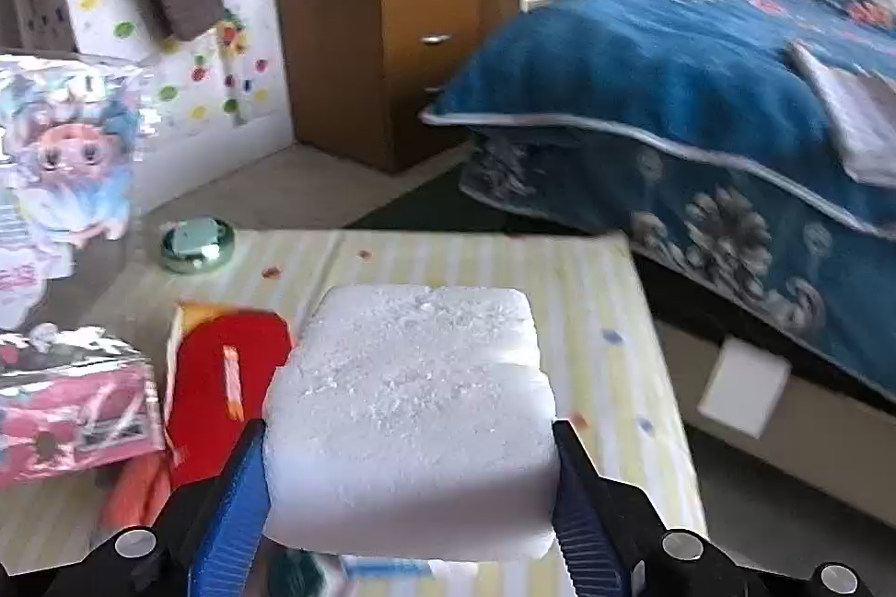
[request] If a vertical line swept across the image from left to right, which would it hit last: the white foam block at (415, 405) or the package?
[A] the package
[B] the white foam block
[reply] [B]
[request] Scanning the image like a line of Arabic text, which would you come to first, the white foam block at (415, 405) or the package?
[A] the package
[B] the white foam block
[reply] [B]
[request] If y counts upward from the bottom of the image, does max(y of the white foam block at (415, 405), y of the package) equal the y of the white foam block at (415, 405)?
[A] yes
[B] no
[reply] [B]
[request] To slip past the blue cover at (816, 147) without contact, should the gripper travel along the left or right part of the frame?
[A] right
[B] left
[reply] [B]
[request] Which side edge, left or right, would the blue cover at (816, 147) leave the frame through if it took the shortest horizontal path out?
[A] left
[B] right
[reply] [B]
